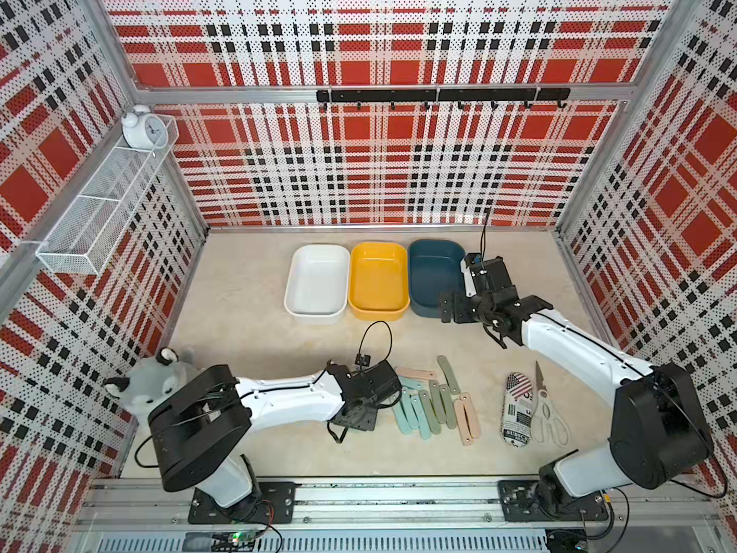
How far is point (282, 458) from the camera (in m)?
0.818
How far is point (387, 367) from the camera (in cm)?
69.6
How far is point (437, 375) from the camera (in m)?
0.921
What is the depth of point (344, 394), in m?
0.592
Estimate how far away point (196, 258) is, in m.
1.234
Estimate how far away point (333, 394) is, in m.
0.573
